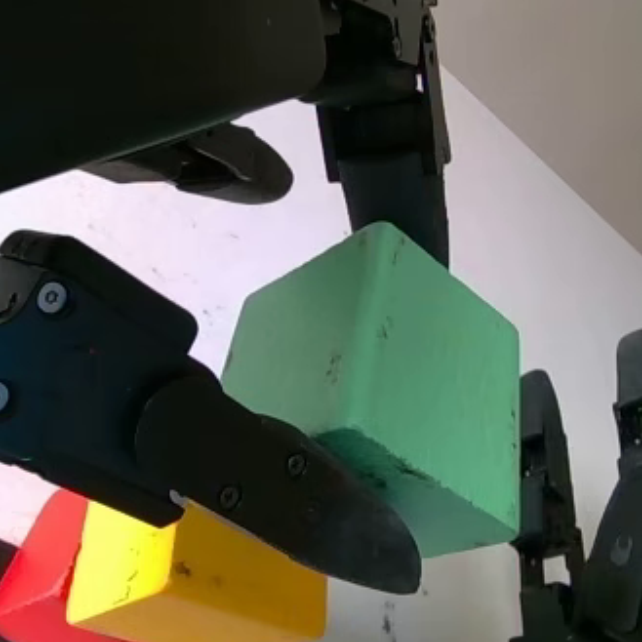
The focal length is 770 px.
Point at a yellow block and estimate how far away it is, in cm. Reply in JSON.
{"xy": [194, 588], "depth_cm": 15.7}
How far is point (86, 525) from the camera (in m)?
0.199
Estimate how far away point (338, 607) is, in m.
0.308
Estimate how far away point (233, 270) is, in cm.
34.1
